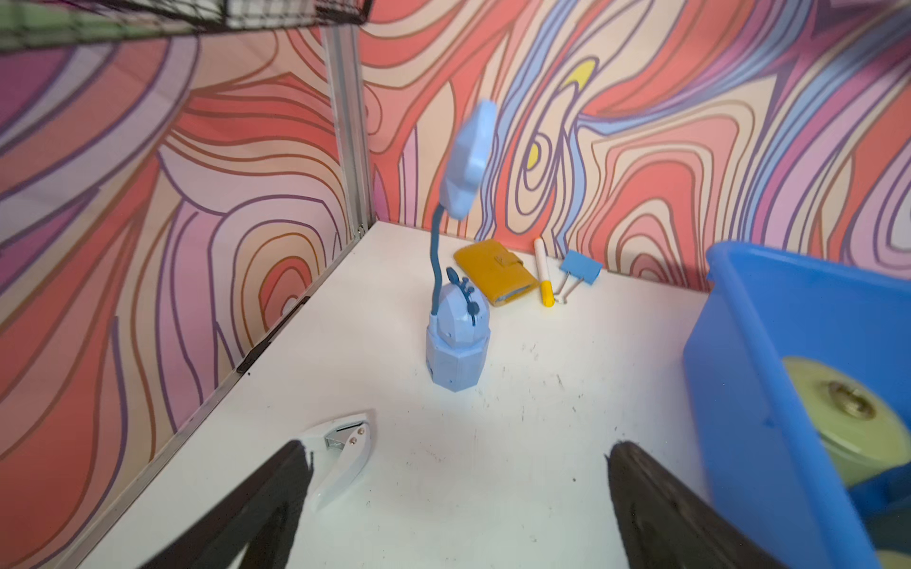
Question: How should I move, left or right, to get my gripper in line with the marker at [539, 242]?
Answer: right

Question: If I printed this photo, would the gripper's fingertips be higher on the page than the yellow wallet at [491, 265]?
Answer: no

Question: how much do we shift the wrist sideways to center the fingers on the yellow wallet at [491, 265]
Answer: 0.048 metres right

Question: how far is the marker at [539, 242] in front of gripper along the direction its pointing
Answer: approx. 0.414 metres

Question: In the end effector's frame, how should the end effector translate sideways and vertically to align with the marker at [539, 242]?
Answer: 0.131 metres right, 0.090 metres down

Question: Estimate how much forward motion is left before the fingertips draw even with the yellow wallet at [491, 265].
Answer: approx. 0.338 metres

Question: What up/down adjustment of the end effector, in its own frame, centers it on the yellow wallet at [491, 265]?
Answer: 0.094 metres down

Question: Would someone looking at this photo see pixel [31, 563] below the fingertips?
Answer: yes

